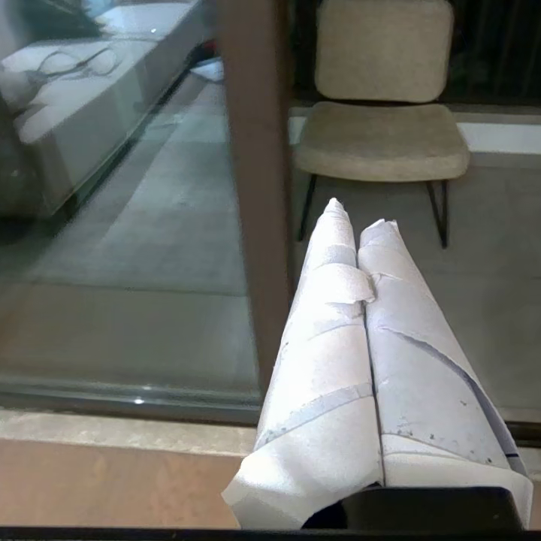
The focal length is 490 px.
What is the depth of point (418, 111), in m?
2.00
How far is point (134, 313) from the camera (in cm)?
108.6
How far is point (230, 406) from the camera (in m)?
1.28
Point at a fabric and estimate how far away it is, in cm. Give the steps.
Position in the image: (384, 36)
Opposite edges: (317, 46), (449, 52)
Apparent size = sqrt((449 - 317)**2 + (52 - 46)**2) = 132 px
True size ~ 53.4 cm
Distance = focal length * true size / apparent size = 490 * 53.4 / 132 = 198.2 cm
